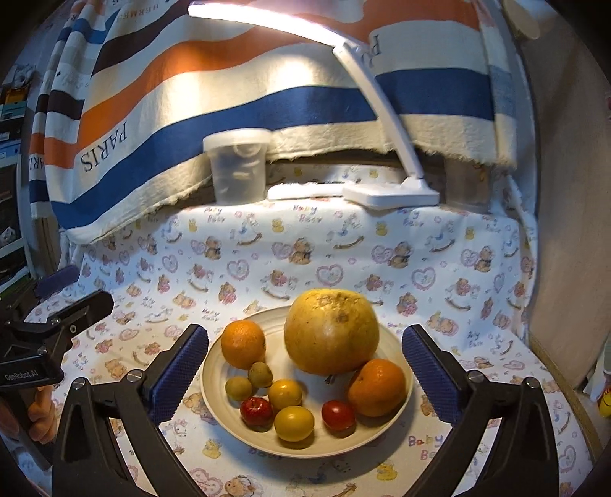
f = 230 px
### Which one could be packed into the other's tight-fitting case, the large yellow fruit at (332, 332) or the small round brown-green fruit at (259, 373)?
the small round brown-green fruit

### If a gripper is opened to exactly fit the plastic tub at (236, 152) and then used on the small round brown-green fruit at (259, 373), would the opening be too narrow or too wide?
too wide

